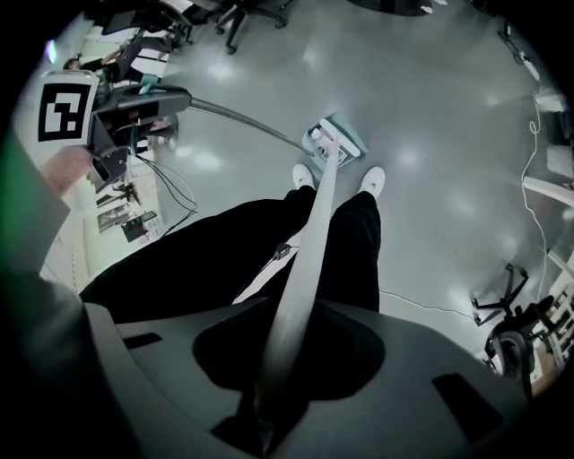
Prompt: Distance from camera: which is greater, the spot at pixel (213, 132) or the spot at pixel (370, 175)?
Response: the spot at pixel (213, 132)

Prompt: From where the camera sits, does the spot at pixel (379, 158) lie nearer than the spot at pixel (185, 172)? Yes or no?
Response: yes

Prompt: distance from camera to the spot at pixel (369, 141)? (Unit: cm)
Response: about 52.6 centimetres

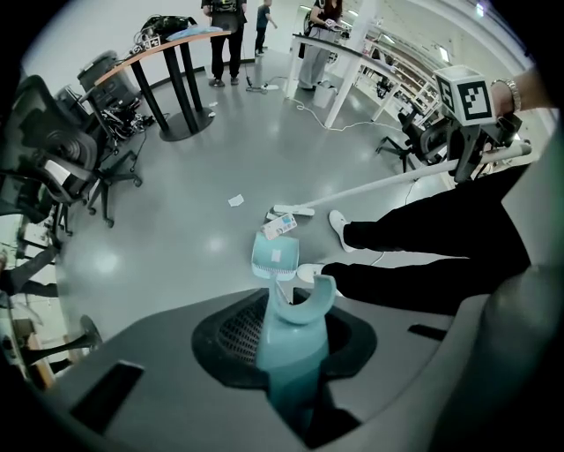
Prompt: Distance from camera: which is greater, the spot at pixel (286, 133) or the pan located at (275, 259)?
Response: the spot at pixel (286, 133)

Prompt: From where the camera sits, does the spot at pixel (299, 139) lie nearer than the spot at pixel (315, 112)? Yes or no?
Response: yes

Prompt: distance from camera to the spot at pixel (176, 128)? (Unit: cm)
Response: about 91.4 centimetres

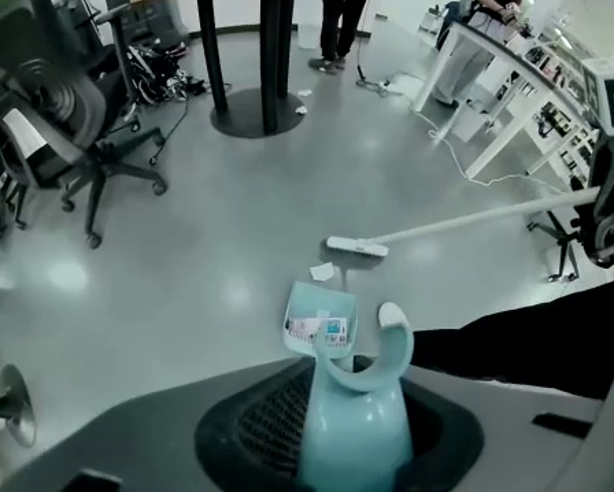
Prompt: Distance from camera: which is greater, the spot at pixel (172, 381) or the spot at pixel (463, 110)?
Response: the spot at pixel (463, 110)

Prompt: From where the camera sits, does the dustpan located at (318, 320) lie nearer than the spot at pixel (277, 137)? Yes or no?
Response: yes

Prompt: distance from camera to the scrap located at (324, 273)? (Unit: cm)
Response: about 78.6 centimetres

